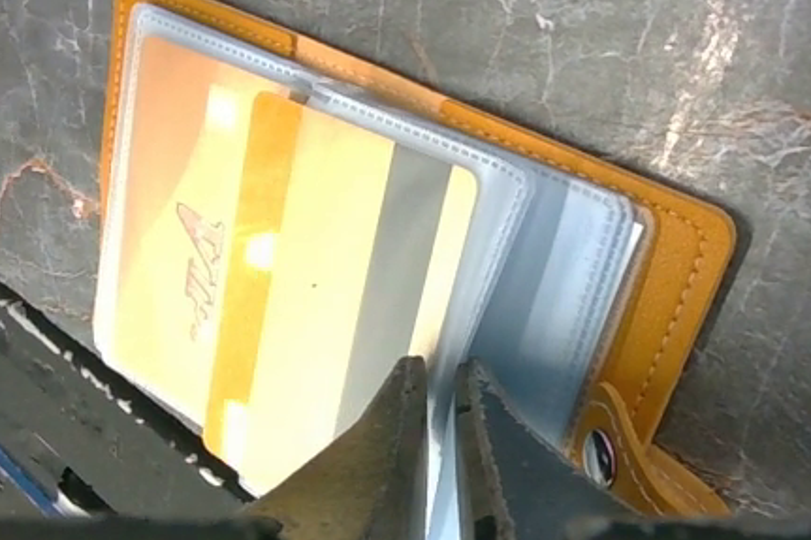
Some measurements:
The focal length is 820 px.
1. How far away along the pointing direction is the gold card from the gripper fingertips? Reply in plain English.
Approx. 0.032 m.
2. With respect to the gripper, is the gold card located on the left or on the right? Reply in plain English.
Left, as far as I can tell.
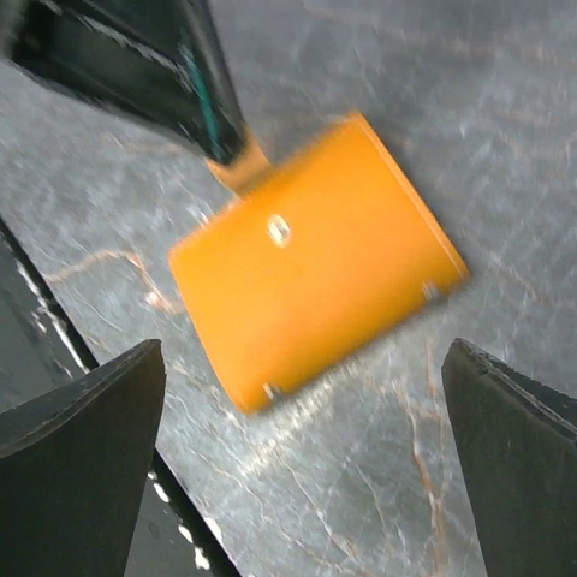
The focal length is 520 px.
3. How far away along the pointing direction is the orange card holder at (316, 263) from the gripper fingertips? Reply in plain English.
Approx. 0.054 m.
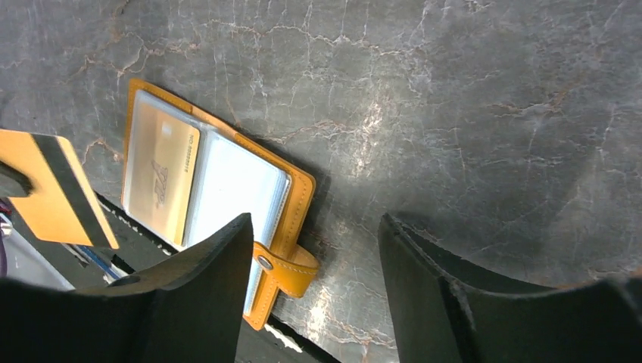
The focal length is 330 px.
4. How far away along the pointing direction is the gold card at (163, 140) from the gripper fingertips? Reply in plain English.
Approx. 0.071 m.
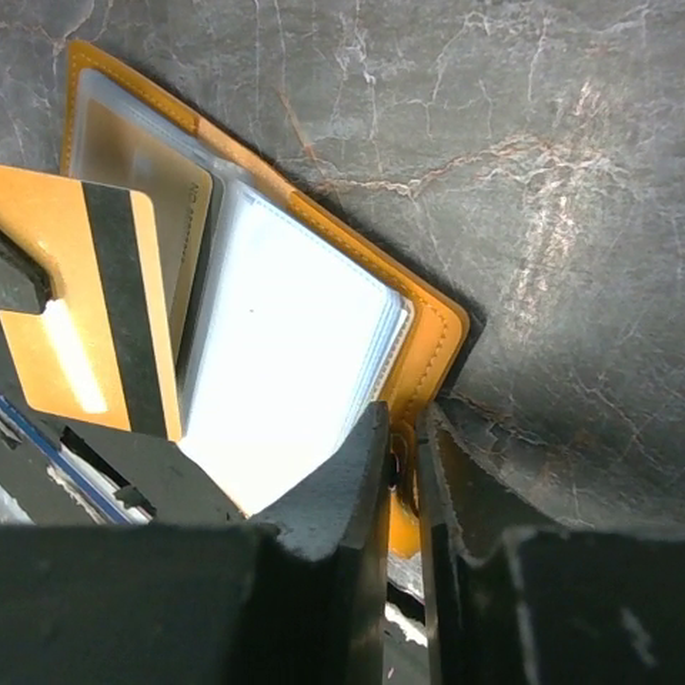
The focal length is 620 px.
5. How far away along the pointing direction is the gold card at (126, 160) from the gripper fingertips? Reply in plain English.
Approx. 0.075 m.
